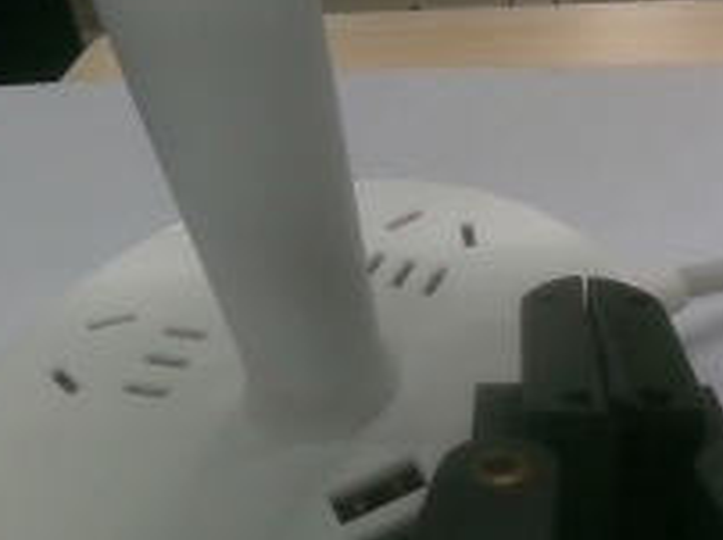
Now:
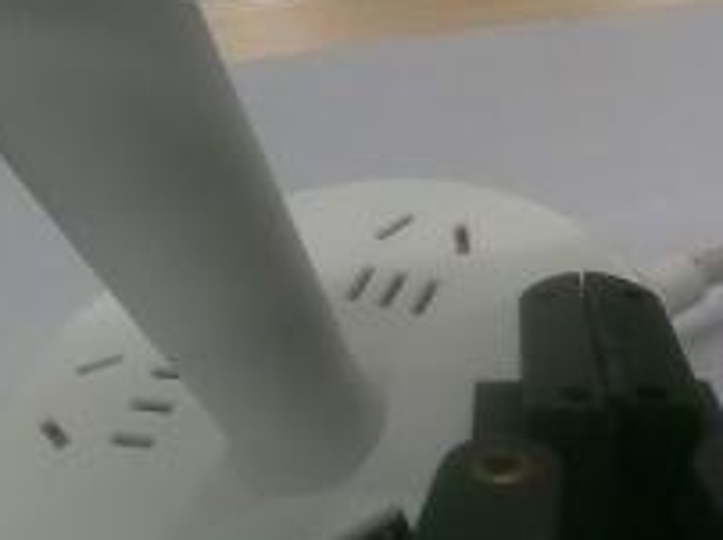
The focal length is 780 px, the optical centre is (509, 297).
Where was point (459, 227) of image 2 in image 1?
[466, 224]
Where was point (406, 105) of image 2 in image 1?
[398, 128]
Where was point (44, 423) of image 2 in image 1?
[54, 372]
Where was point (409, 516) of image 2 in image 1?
[422, 468]
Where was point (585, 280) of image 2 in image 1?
[588, 285]
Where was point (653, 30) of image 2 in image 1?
[630, 84]
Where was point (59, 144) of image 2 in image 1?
[187, 61]
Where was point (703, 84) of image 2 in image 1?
[676, 133]
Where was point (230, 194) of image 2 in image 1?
[317, 133]
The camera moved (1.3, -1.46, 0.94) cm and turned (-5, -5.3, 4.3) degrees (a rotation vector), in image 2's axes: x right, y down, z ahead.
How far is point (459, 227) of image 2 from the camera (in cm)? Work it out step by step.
Same point in image 1: (466, 224)
Lens distortion: small
Corrected for the turn = (466, 224) rotated by (5, 5.3, -4.3) degrees = (530, 155)
Parallax in y = 155 - 227 = -72 px
Pixels from centre = 155 - 297 = -142 px
Depth = (focal length · move down - pixels from centre · move ahead) / parallax = (780 · (-1.46) - (-142) · 0.94) / (-72) = (-1138.8 - (-133.48)) / (-72) = -1005.32 / (-72) = 14.0 cm
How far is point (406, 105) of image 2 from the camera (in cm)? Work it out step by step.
Same point in image 1: (398, 128)
Lens distortion: small
Corrected for the turn = (398, 128) rotated by (5, 5.3, -4.3) degrees = (454, 64)
Parallax in x = 454 - 406 = 48 px
Pixels from centre = 454 - 509 = -55 px
Depth = (focal length · move right - pixels from centre · move ahead) / parallax = (780 · 1.3 - (-55) · 0.94) / 48 = (1014 - (-51.7)) / 48 = 1065.7 / 48 = 22.2 cm
